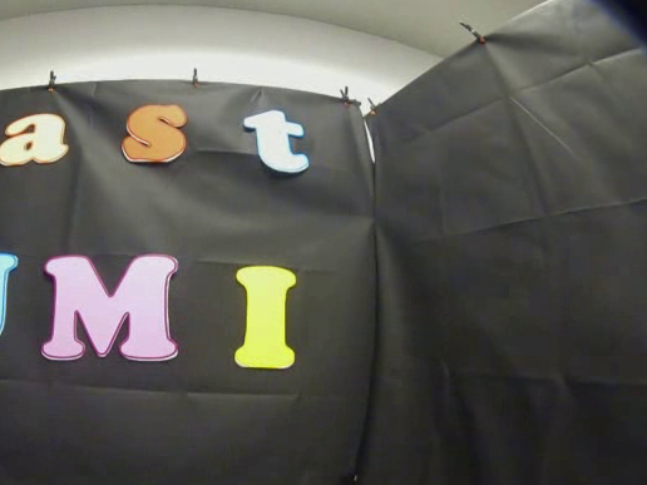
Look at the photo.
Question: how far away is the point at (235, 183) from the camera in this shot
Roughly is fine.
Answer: 49 inches

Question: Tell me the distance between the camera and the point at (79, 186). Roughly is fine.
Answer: 42 inches

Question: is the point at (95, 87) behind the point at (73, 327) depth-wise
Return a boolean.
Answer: True

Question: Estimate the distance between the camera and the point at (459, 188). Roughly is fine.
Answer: 42 inches

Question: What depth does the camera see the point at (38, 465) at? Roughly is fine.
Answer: 28 inches

